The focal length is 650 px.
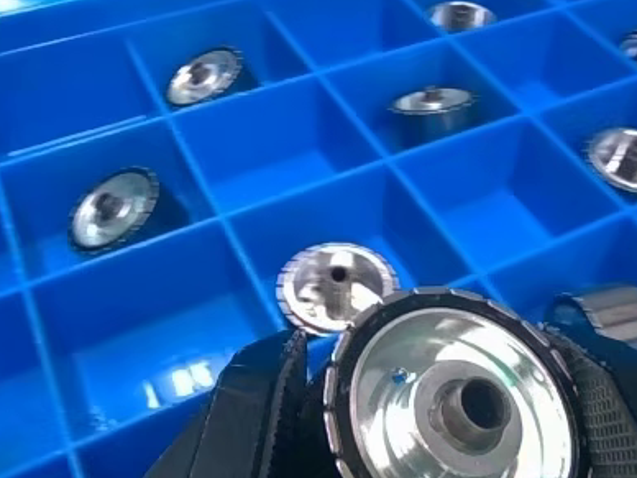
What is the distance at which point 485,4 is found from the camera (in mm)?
309

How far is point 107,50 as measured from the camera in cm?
25.1

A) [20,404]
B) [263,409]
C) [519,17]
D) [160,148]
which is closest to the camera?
[263,409]

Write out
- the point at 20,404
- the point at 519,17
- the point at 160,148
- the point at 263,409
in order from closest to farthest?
the point at 263,409
the point at 20,404
the point at 160,148
the point at 519,17

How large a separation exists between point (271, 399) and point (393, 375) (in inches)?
0.62

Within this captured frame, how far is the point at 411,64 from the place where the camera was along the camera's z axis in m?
0.26

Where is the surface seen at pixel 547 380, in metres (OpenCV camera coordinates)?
(0.029, 0.018, 0.082)

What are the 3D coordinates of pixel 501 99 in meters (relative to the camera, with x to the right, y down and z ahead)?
(0.068, -0.052, 0.244)

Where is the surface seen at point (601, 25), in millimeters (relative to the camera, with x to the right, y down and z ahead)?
(125, -95, 287)

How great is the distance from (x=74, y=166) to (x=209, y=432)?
0.17m

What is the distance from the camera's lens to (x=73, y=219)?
0.22 metres

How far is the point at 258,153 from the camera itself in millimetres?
255

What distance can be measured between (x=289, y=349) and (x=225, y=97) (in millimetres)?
163

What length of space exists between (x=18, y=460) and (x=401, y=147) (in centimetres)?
16.9

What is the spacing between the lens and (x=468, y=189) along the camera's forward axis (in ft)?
0.81

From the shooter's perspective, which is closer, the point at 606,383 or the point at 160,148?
the point at 606,383

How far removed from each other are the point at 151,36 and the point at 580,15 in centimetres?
17.9

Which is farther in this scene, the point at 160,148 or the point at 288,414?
the point at 160,148

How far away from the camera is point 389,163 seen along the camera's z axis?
0.711 feet

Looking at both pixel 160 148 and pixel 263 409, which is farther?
pixel 160 148

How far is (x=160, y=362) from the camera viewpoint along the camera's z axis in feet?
0.68

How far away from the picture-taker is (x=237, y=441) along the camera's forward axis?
2.71 inches
